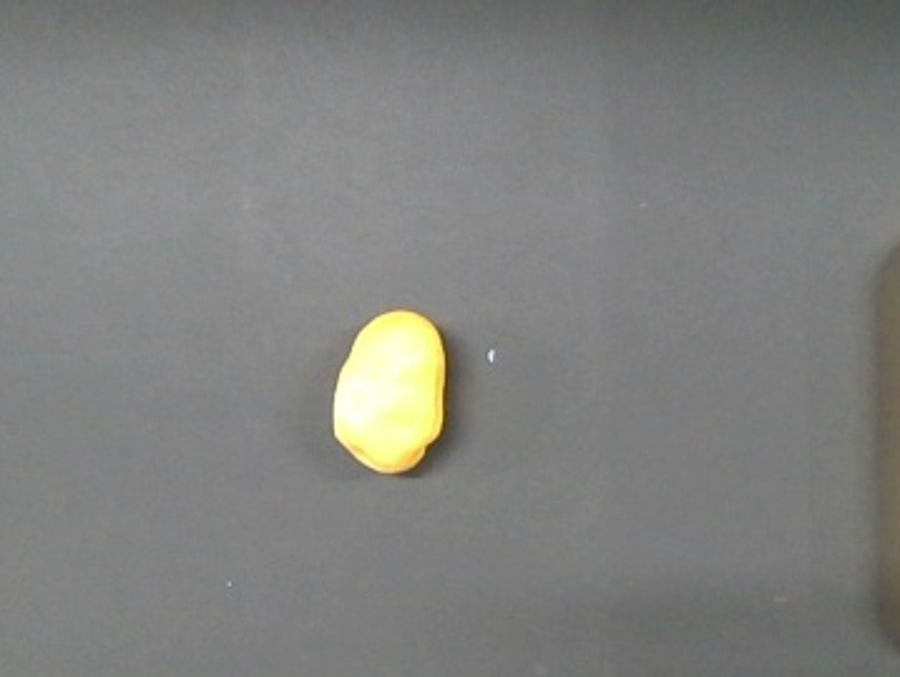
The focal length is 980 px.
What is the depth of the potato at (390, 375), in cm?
56.0
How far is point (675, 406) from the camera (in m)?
0.591
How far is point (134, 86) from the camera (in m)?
0.575
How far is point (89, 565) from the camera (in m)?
0.611
